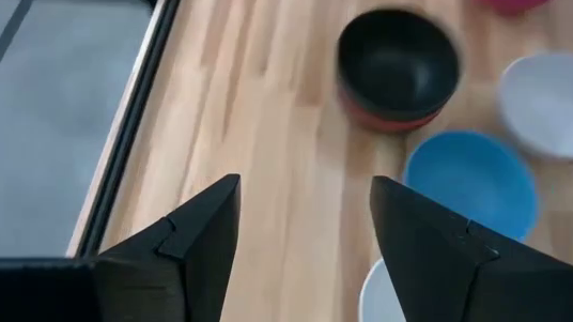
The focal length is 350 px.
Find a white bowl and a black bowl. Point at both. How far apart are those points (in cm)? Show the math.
White bowl: pixel (559, 93), depth ≈ 48.7 cm
Black bowl: pixel (398, 56), depth ≈ 48.0 cm
Gap across the image ≈ 23.9 cm
Depth gap = 48.7 − 48.0 = 0.7 cm
Straight-line distance = √(gap across the image² + depth gap²) = √(23.9² + 0.7²) = 23.9 cm
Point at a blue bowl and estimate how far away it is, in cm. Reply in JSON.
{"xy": [466, 171], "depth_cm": 46.3}
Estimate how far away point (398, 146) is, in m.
0.509
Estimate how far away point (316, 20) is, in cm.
61.1
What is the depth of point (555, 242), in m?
0.444
